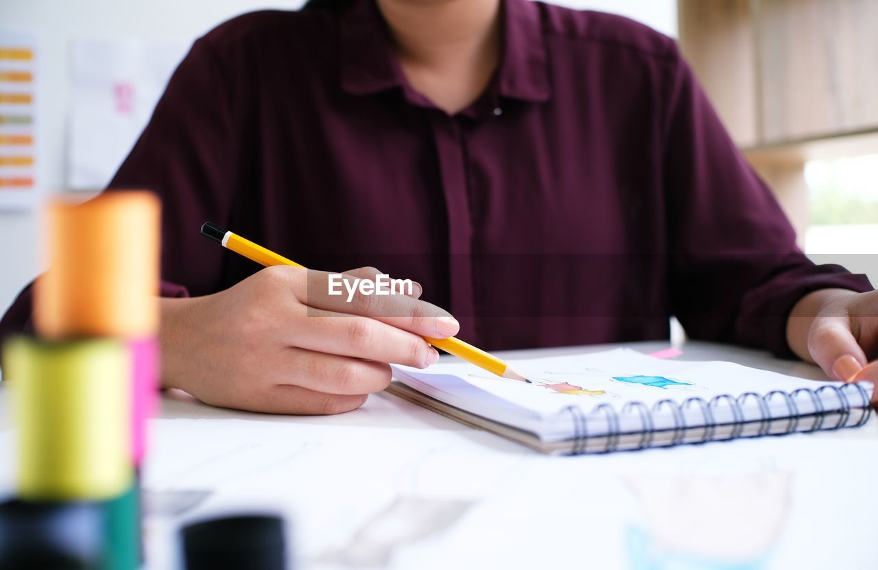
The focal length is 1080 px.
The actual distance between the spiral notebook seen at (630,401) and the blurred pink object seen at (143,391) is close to 23.8 cm.
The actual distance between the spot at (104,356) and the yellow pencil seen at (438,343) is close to 26.6 cm.
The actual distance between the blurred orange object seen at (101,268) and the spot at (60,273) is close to 1.1 cm.
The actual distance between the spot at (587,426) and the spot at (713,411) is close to 6.1 cm.
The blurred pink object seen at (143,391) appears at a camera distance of 31.0 cm.
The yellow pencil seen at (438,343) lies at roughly 54.3 cm from the camera.
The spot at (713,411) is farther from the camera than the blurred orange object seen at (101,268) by 18.1 cm.
